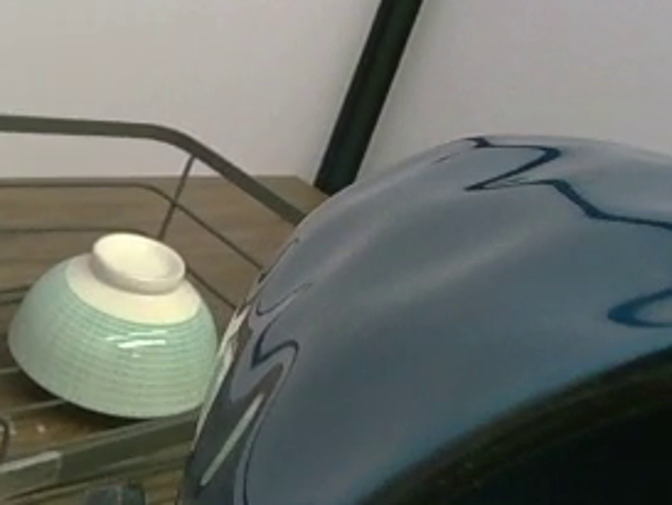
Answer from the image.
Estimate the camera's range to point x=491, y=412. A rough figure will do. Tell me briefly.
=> The estimated depth of point x=491, y=412 from the camera is 7 centimeters.
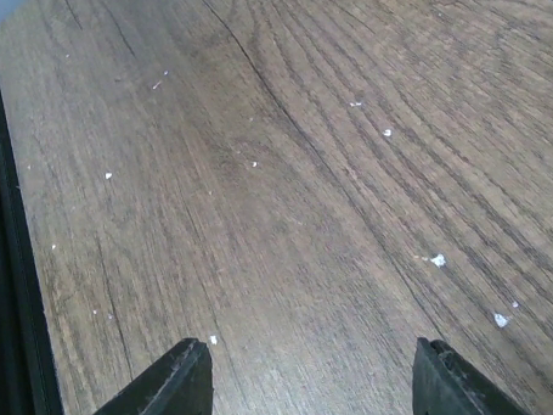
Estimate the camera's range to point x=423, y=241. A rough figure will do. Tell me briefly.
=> The estimated depth of point x=423, y=241 from the camera is 20 centimeters.
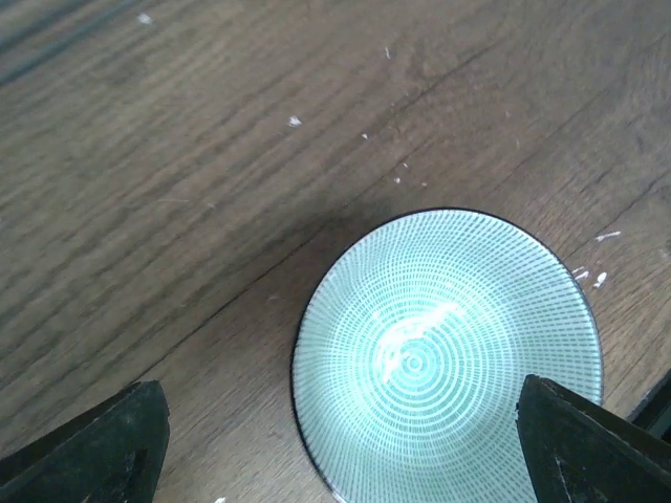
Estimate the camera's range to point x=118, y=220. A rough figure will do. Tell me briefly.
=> The estimated depth of point x=118, y=220 from the camera is 18 centimeters.
